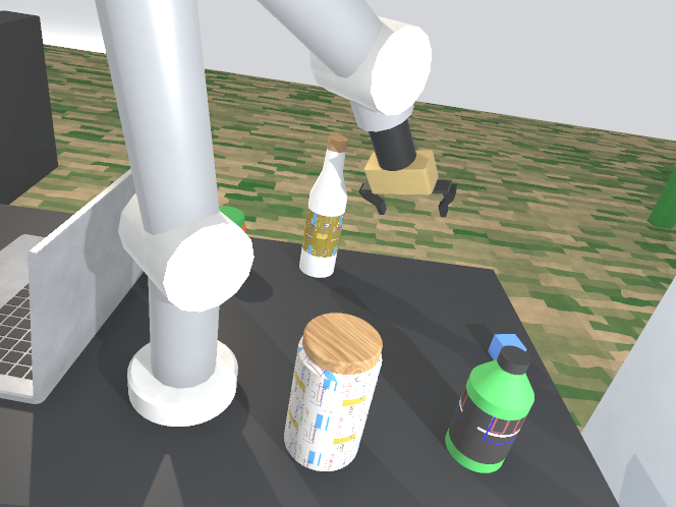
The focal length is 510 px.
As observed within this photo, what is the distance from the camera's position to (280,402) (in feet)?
1.958

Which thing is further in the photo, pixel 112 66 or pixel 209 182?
pixel 209 182

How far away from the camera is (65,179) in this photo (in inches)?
93.76

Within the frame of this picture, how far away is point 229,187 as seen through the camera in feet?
8.538

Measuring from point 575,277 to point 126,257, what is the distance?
2.184 m

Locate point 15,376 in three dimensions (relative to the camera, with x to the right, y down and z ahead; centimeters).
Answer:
(-35.8, 13.6, 54.7)

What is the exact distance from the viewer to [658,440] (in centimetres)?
98.5

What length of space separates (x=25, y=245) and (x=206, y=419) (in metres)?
0.445

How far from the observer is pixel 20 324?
616mm

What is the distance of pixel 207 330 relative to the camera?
521mm

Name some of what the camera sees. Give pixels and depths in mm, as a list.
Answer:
- bottle (491, 411): 518 mm
- jar (332, 390): 462 mm

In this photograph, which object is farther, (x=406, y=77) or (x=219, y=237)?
(x=406, y=77)

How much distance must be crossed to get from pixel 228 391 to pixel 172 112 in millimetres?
316

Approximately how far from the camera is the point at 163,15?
0.347 m

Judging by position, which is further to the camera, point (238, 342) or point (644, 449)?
point (644, 449)

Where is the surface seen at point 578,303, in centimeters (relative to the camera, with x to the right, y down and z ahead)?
(101.2, 21.3, 216.3)

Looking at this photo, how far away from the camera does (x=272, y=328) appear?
712 millimetres

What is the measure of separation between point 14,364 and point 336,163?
49.2 centimetres
